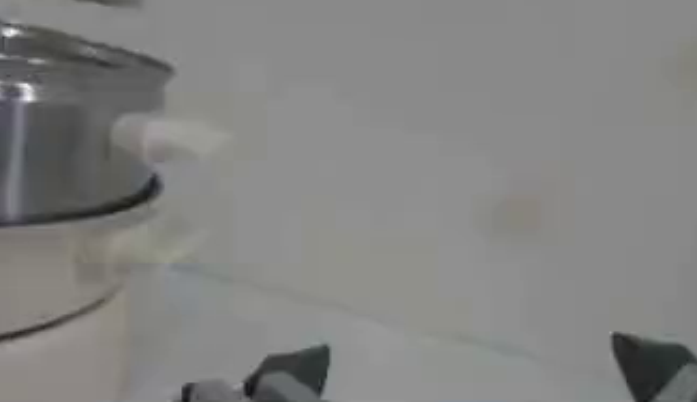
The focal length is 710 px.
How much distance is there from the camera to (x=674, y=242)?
23.80 inches

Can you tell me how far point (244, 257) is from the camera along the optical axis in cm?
68.2

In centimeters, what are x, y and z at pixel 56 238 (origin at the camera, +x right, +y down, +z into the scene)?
(-13.0, 1.7, 34.1)

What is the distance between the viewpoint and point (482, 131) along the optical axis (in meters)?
0.619

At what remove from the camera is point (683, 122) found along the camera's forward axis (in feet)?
1.917

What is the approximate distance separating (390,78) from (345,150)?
7.7cm

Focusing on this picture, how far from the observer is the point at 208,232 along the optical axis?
0.685m

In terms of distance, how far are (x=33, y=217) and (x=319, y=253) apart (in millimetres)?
356

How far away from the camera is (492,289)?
0.643 meters

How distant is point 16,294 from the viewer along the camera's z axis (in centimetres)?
33.9

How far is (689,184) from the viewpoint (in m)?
0.593

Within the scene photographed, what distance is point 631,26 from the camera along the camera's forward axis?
0.579 meters

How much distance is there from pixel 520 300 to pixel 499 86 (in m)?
0.196

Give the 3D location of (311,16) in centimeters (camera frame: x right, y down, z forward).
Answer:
(-3.1, -16.3, 63.5)

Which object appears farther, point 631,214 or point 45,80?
point 631,214

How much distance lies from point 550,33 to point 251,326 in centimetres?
35.6

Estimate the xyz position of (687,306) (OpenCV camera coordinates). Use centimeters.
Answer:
(31.0, 9.7, 61.3)

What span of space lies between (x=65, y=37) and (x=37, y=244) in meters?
0.222

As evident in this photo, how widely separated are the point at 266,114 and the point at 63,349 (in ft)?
1.085

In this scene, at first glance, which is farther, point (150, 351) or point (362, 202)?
point (362, 202)

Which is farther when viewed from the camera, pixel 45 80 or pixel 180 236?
pixel 180 236

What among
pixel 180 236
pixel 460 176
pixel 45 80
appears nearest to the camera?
pixel 45 80

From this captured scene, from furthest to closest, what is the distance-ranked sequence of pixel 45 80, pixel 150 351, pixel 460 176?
pixel 460 176, pixel 150 351, pixel 45 80
